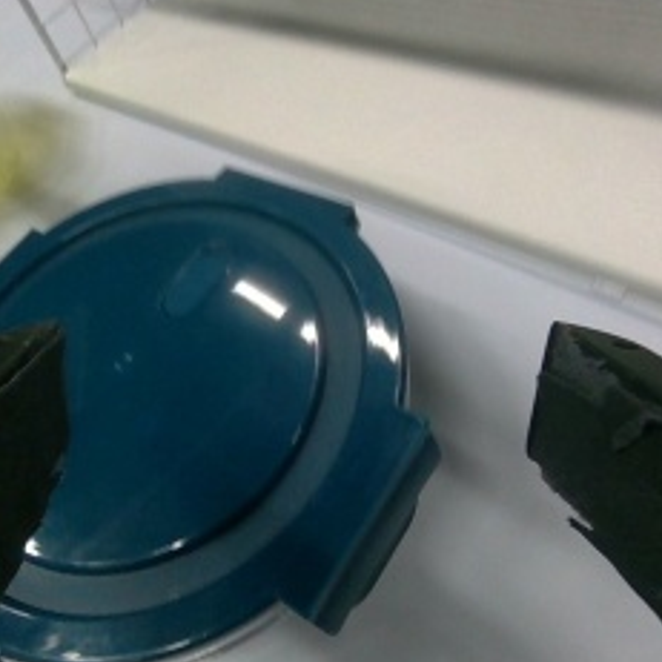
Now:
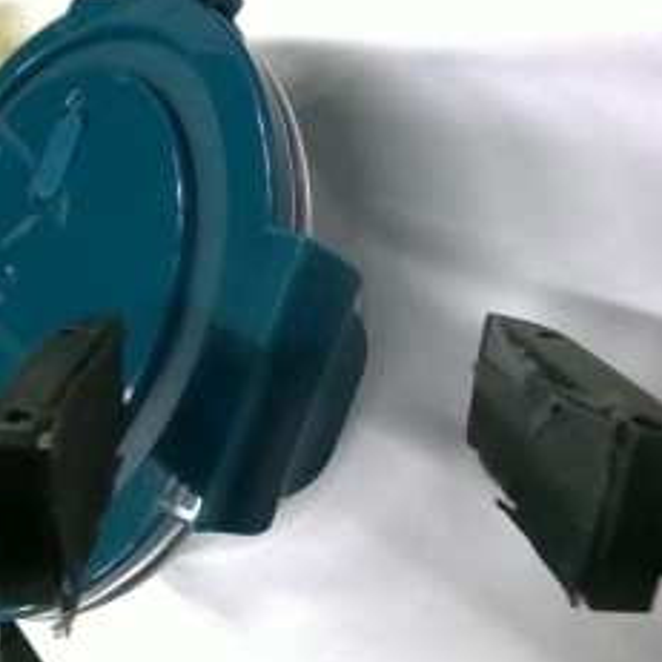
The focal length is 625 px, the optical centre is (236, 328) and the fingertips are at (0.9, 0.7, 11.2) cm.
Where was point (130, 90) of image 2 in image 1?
[272, 262]
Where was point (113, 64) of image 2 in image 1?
[257, 235]
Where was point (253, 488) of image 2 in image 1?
[340, 599]
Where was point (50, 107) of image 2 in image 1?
[188, 241]
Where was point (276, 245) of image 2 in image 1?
[400, 418]
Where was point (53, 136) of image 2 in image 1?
[186, 265]
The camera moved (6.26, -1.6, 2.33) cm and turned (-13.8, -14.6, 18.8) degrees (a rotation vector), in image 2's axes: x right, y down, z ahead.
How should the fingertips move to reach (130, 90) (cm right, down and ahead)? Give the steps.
Match in image 1: (272, 262)
Lens distortion: small
With the camera's turn undone = (272, 262) rotated by (13.8, 14.6, -18.8) degrees = (390, 61)
Shift in x = 390 - 130 = 260 px
Pixels from centre = 390 - 236 = 154 px
Depth = (focal length * move right - pixels from centre * move ahead) / shift = (625 * 6.26 - 154 * 2.33) / 260 = (3912.5 - 358.82) / 260 = 3553.68 / 260 = 13.7 cm
Right of the camera = (x - centre x) * depth / focal length = (130 - 236) * 13.7 / 625 = -2.3 cm
Down from the camera = (y - centre y) * depth / focal length = (90 - 328) * 13.7 / 625 = -5.2 cm
From the fingertips = (right, down, depth) - fingertips = (-2.3, -5.2, 13.7) - (0.9, 0.7, 11.2) = (-3.2, -5.9, 2.5) cm
Between the fingers? no
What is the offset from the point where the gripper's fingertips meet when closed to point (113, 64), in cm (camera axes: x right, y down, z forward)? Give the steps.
Match in image 1: (257, 235)
Lens distortion: small
With the camera's turn undone = (257, 235) rotated by (13.8, 14.6, -18.8) degrees = (365, 38)
Shift in x = 365 - 113 = 252 px
Pixels from centre = 365 - 236 = 129 px
Depth = (focal length * move right - pixels from centre * move ahead) / shift = (625 * 6.26 - 129 * 2.33) / 252 = (3912.5 - 300.57) / 252 = 3611.93 / 252 = 14.3 cm
Right of the camera = (x - centre x) * depth / focal length = (113 - 236) * 14.3 / 625 = -2.8 cm
Down from the camera = (y - centre y) * depth / focal length = (64 - 328) * 14.3 / 625 = -6.0 cm
From the fingertips = (right, down, depth) - fingertips = (-2.8, -6.0, 14.3) - (0.9, 0.7, 11.2) = (-3.7, -6.7, 3.1) cm
Between the fingers? no
